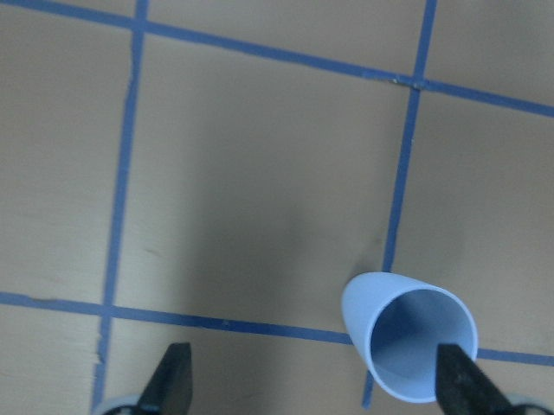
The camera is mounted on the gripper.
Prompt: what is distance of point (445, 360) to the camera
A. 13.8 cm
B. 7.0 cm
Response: A

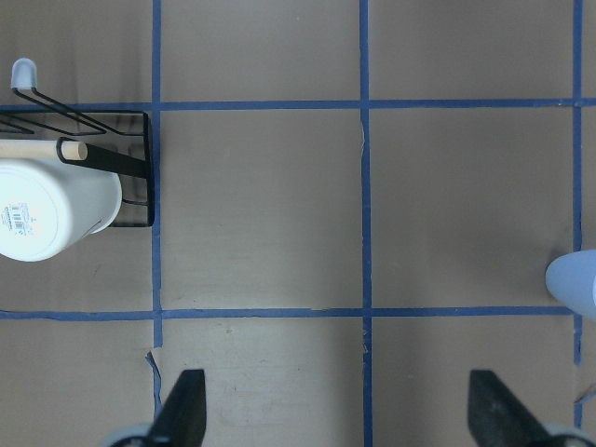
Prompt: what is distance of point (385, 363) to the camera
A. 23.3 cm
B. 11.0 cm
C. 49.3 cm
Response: C

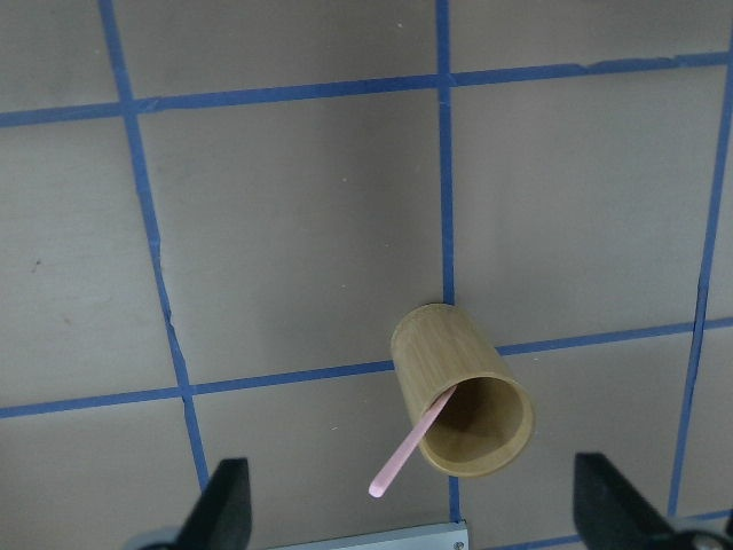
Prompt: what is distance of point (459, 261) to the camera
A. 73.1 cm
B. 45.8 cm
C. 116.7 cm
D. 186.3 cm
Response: B

